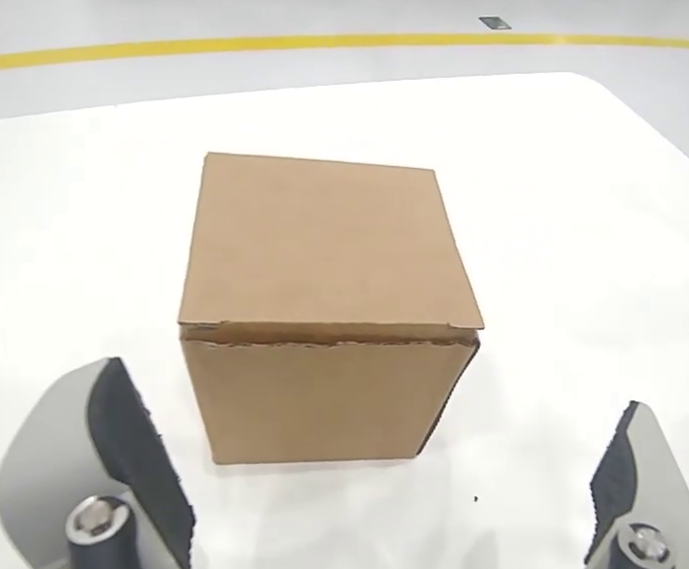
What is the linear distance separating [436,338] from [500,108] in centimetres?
32.8

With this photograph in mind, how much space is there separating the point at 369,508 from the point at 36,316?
0.171 meters

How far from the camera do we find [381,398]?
0.154m

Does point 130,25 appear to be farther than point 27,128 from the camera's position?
Yes

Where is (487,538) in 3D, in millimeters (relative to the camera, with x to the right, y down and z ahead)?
(56, 98, 172)

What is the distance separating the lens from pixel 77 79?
1.611 m

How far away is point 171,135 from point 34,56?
67.52 inches

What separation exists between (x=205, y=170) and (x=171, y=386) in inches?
3.59

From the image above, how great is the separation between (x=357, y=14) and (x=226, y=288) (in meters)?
2.383

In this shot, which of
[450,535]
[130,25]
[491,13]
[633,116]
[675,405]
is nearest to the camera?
[450,535]

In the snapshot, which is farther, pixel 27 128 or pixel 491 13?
pixel 491 13

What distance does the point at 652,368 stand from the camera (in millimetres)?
240

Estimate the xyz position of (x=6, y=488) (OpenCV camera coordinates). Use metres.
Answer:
(-0.055, 0.032, 0.074)

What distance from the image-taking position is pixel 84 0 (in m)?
1.982

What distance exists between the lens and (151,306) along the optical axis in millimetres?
234

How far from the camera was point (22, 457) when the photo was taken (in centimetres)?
7.7

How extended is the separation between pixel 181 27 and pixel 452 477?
2.091 m

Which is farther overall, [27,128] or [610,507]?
[27,128]

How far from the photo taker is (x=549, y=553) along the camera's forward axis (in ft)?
0.554

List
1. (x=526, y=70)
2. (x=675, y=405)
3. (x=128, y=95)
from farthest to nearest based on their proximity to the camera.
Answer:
(x=526, y=70) → (x=128, y=95) → (x=675, y=405)

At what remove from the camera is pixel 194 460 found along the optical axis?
0.600ft

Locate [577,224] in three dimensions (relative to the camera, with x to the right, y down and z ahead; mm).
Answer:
(151, -39, 317)

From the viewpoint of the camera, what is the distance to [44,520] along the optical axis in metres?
0.073
